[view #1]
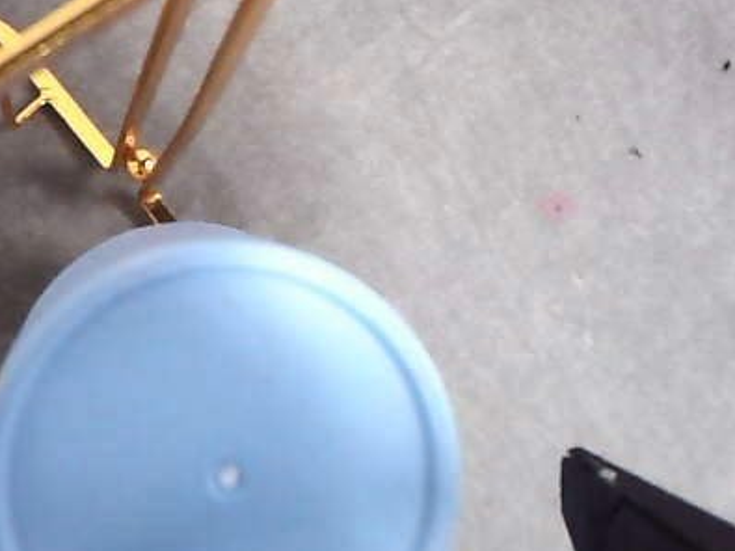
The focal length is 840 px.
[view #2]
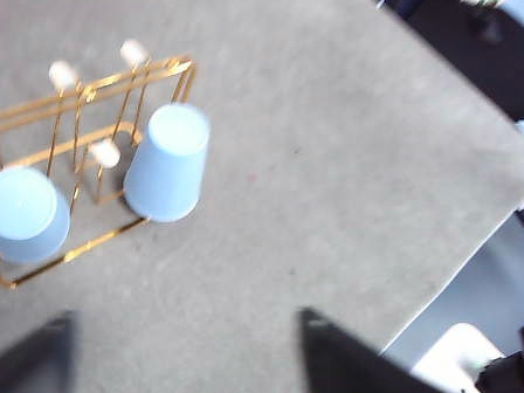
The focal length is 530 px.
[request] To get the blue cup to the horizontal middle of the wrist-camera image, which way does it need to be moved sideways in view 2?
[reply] right
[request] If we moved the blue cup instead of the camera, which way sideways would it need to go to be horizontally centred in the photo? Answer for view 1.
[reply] right
